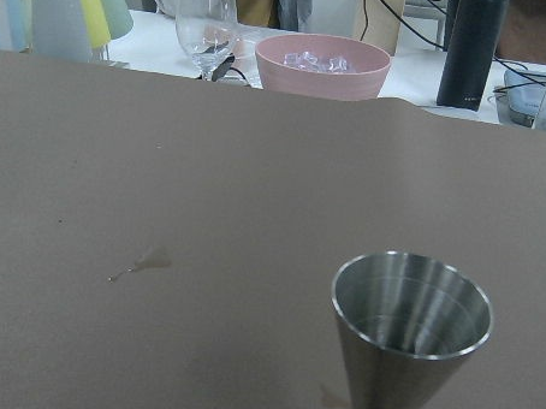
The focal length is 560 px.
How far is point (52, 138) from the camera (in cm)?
49.2
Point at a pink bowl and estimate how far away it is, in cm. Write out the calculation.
Location: (351, 83)
Endpoints: (256, 57), (386, 74)
Size in the image = √((386 − 256)² + (74 − 57)²) = 131 px
True size ≈ 17.7 cm
Distance = focal length × true size / size in the image = 560 × 17.7 / 131 = 75.7 cm
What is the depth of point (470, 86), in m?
0.89
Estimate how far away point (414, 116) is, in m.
0.60
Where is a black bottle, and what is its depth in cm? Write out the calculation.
Location: (482, 7)
Endpoints: (454, 27), (498, 37)
Size in the image = √((498 − 454)² + (37 − 27)²) = 45 px
True size ≈ 6.8 cm
Distance = focal length × true size / size in the image = 560 × 6.8 / 45 = 84.6 cm
